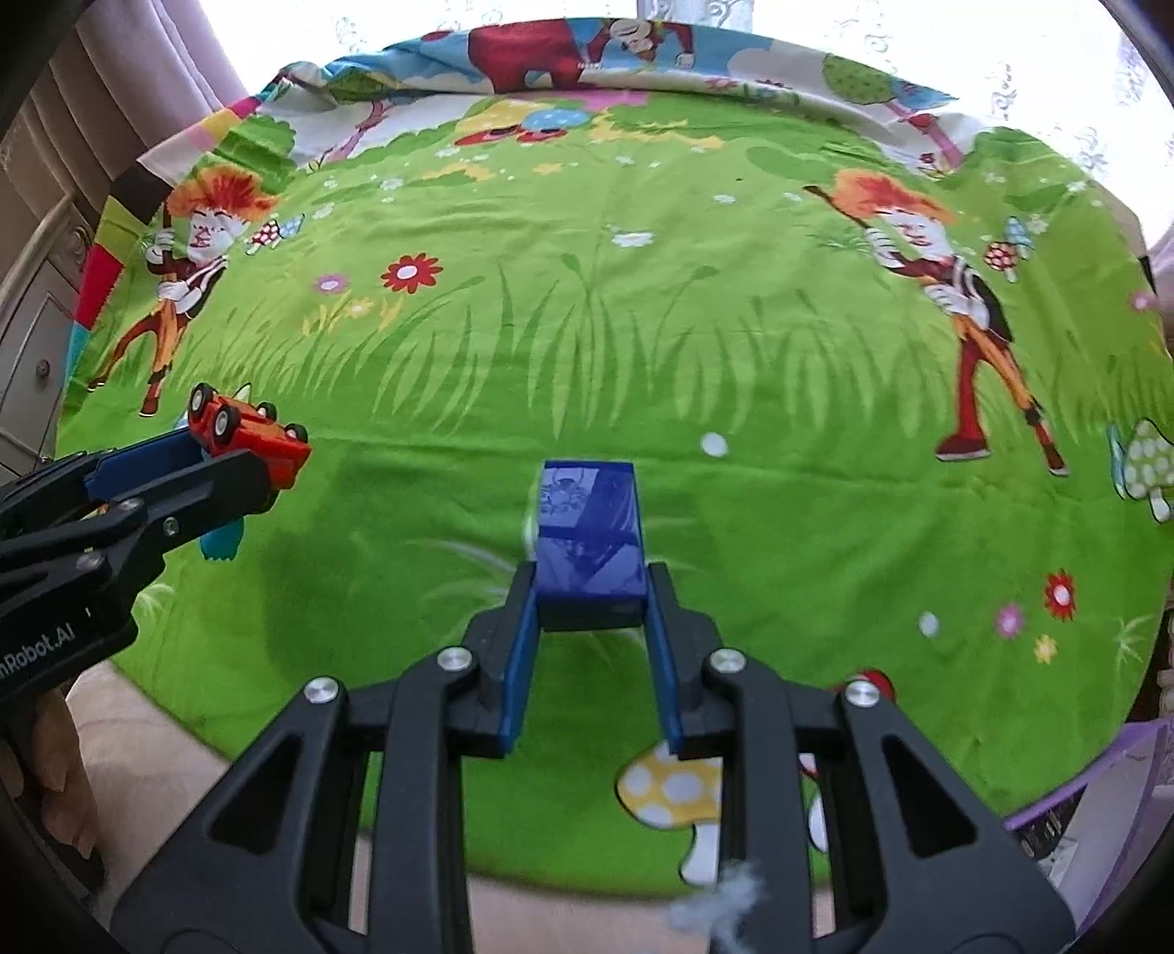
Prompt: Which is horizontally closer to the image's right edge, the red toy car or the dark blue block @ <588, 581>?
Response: the dark blue block

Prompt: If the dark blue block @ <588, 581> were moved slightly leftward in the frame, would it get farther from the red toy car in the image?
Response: no

